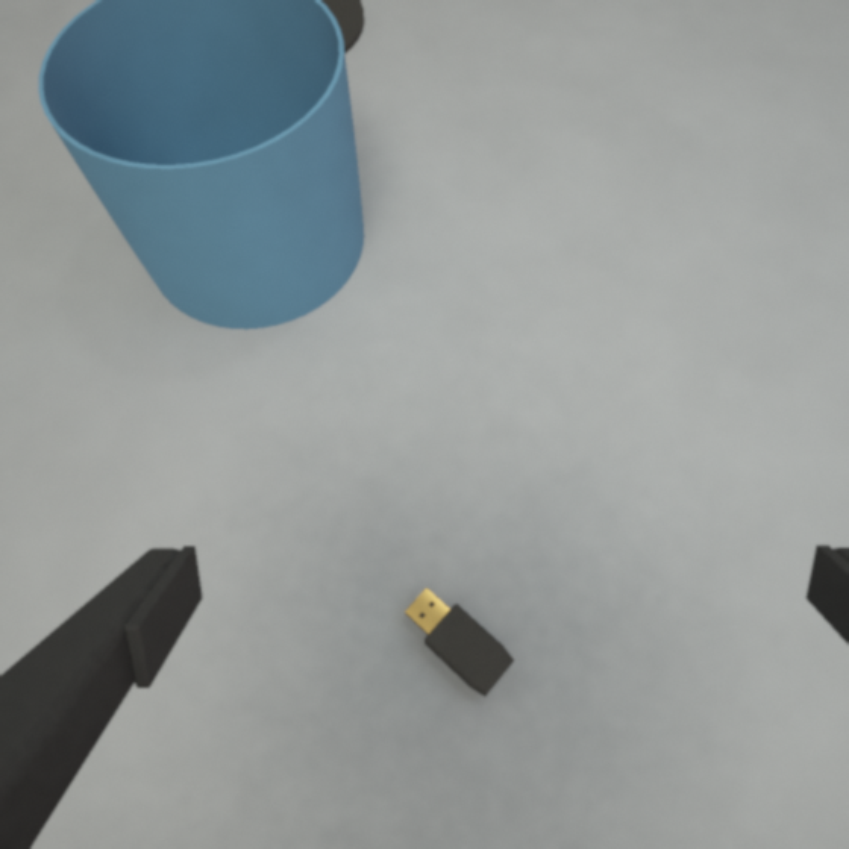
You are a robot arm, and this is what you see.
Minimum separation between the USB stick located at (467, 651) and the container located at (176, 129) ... 14 cm
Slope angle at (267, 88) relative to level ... 89 deg
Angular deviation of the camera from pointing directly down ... 26 deg
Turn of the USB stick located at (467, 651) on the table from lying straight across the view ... 42 deg
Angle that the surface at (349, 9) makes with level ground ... 0 deg
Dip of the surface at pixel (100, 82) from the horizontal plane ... 89 deg
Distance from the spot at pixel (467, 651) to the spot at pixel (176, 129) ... 27 cm
